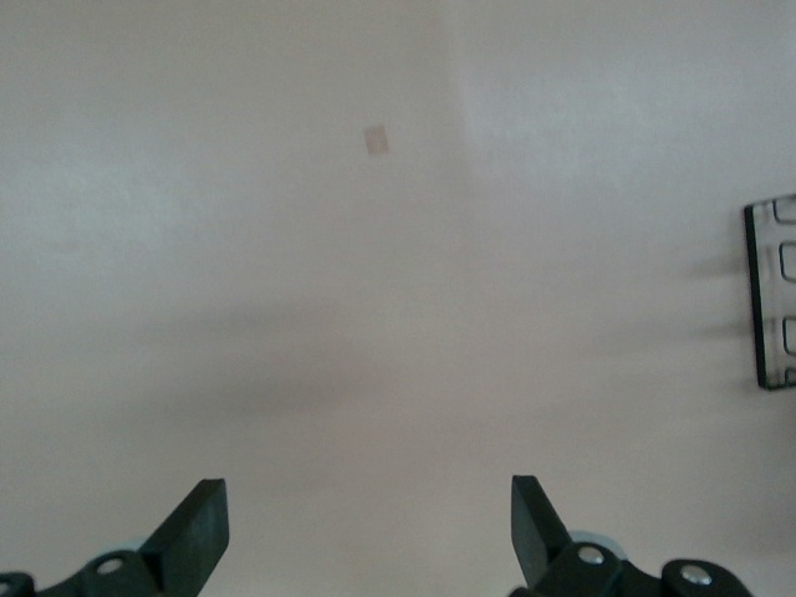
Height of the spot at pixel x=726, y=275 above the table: 0.0 centimetres
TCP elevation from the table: 41.0 centimetres
